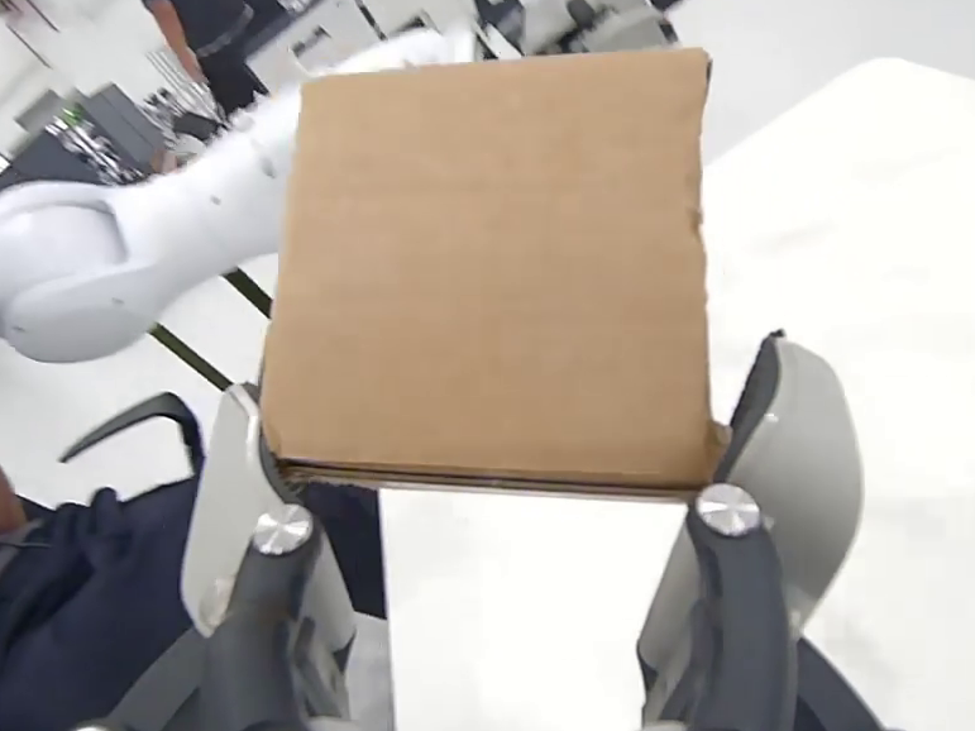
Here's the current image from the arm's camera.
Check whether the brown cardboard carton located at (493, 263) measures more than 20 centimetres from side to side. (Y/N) N
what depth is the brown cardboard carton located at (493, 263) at 10.7 centimetres
